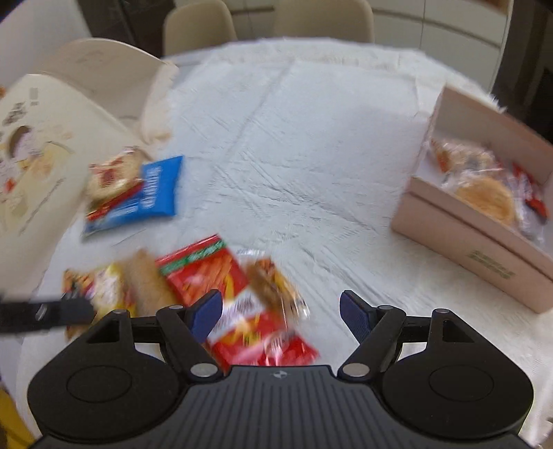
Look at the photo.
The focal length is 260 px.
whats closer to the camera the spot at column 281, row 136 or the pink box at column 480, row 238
pink box at column 480, row 238
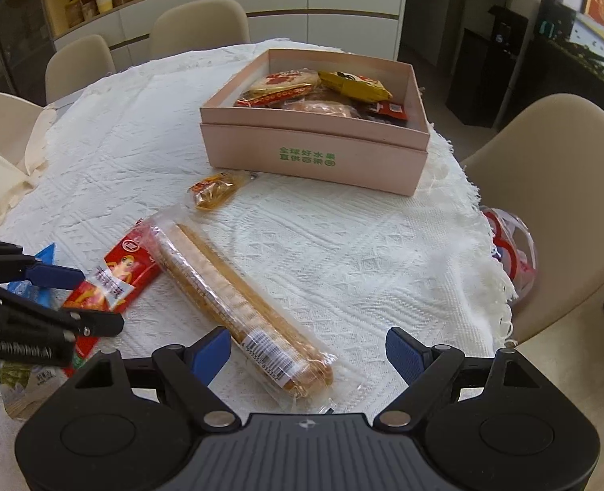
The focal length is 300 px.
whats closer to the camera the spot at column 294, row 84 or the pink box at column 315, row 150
pink box at column 315, row 150
